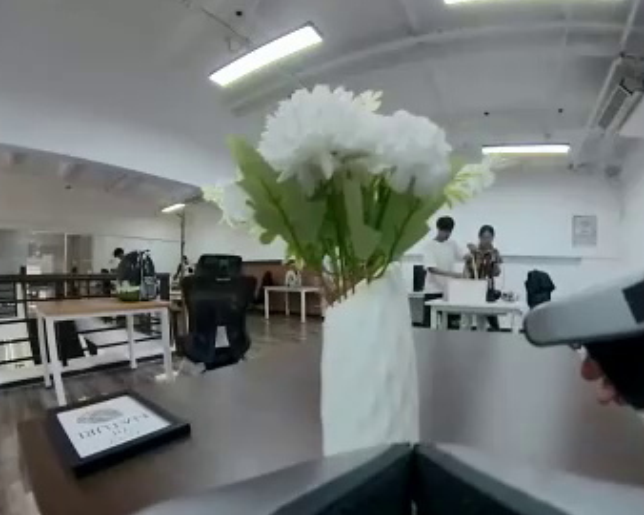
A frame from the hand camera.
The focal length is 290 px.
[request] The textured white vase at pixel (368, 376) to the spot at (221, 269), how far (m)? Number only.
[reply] 1.94
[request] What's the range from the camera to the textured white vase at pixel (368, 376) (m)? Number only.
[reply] 0.16
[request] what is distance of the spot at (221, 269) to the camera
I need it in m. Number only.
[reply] 1.98
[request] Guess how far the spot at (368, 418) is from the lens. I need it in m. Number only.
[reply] 0.16
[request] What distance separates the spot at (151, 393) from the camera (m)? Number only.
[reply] 0.47
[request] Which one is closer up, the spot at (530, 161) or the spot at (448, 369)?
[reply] spot at (448, 369)
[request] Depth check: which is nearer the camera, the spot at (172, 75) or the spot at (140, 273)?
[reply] spot at (140, 273)
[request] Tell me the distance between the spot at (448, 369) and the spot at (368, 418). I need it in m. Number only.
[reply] 0.51
